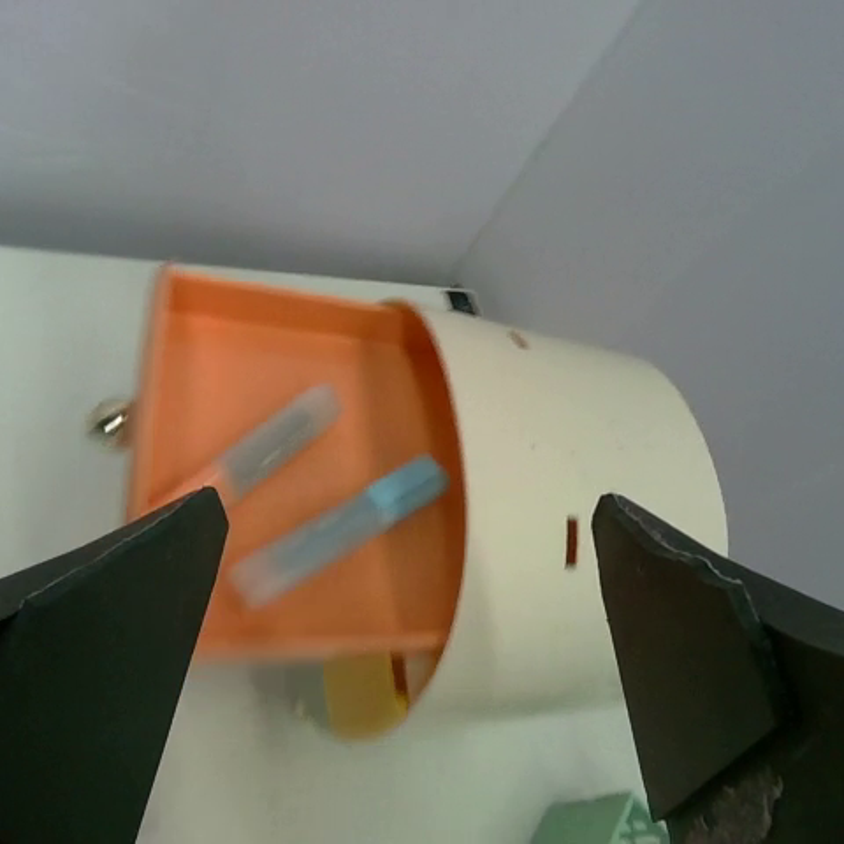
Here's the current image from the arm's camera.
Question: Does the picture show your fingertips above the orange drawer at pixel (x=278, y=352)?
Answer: no

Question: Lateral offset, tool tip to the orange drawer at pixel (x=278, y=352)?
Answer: 0.076 metres left

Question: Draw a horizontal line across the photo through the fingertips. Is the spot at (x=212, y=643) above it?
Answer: no

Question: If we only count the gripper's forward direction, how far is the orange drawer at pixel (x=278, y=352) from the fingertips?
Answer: approximately 0.175 metres

